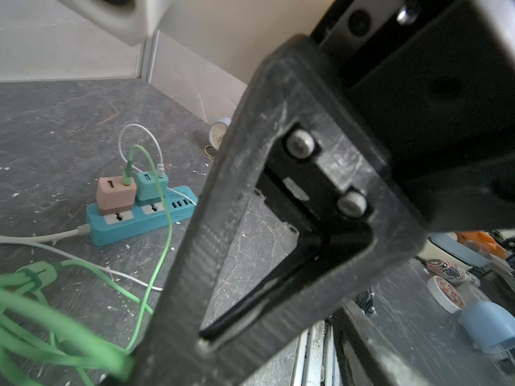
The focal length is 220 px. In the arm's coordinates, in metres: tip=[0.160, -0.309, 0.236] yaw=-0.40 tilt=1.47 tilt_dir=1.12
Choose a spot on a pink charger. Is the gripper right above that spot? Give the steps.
Pink charger: pixel (117, 194)
Where the gripper would land: (263, 308)
Error right in the picture ≈ -0.146 m
Error up in the picture ≈ 0.184 m
Picture right, in the arm's axes = (cos(yaw), sin(yaw)) = (cos(-0.40), sin(-0.40)) = (0.921, -0.389)
Picture up, in the arm's axes = (-sin(yaw), cos(yaw)) = (0.389, 0.921)
Move = error right × picture right + error up × picture up = -0.146 × (0.921, -0.389) + 0.184 × (0.389, 0.921) = (-0.063, 0.226) m
Goal = tip + move = (0.160, -0.309) + (-0.063, 0.226) = (0.097, -0.083) m
Distance to move = √((-0.063)² + 0.226²) = 0.235 m
Lined up (within 0.02 m)? 0.235 ≥ 0.02, so no
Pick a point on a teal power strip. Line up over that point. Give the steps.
Teal power strip: pixel (140, 218)
Where the gripper would land: (263, 308)
Error right in the picture ≈ -0.116 m
Error up in the picture ≈ 0.194 m
Picture right, in the arm's axes = (cos(yaw), sin(yaw)) = (cos(-0.40), sin(-0.40)) = (0.921, -0.389)
Picture up, in the arm's axes = (-sin(yaw), cos(yaw)) = (0.389, 0.921)
Move = error right × picture right + error up × picture up = -0.116 × (0.921, -0.389) + 0.194 × (0.389, 0.921) = (-0.031, 0.224) m
Goal = tip + move = (0.160, -0.309) + (-0.031, 0.224) = (0.129, -0.085) m
Distance to move = √((-0.031)² + 0.224²) = 0.226 m
Lined up already (within 0.02 m)? 0.226 ≥ 0.02, so no
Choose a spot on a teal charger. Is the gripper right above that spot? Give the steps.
Teal charger: pixel (152, 185)
Where the gripper would land: (263, 308)
Error right in the picture ≈ -0.115 m
Error up in the picture ≈ 0.222 m
Picture right, in the arm's axes = (cos(yaw), sin(yaw)) = (cos(-0.40), sin(-0.40)) = (0.921, -0.389)
Picture up, in the arm's axes = (-sin(yaw), cos(yaw)) = (0.389, 0.921)
Move = error right × picture right + error up × picture up = -0.115 × (0.921, -0.389) + 0.222 × (0.389, 0.921) = (-0.020, 0.249) m
Goal = tip + move = (0.160, -0.309) + (-0.020, 0.249) = (0.140, -0.060) m
Distance to move = √((-0.020)² + 0.249²) = 0.250 m
Lined up (within 0.02 m)? 0.250 ≥ 0.02, so no
